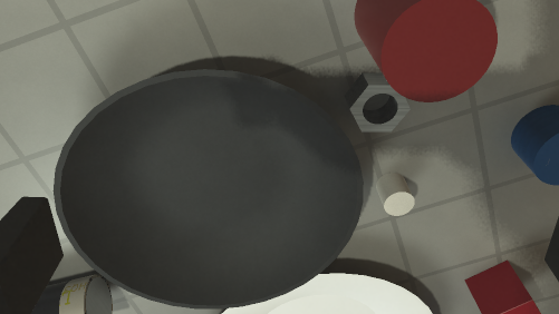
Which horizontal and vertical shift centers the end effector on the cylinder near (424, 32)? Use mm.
47 mm right and 8 mm up.
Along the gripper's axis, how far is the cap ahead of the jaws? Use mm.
It's 126 mm.
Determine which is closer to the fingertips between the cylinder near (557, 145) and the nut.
The nut is nearer.
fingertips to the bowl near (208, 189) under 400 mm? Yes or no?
Yes
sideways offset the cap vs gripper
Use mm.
55 mm right to line up with the cap.
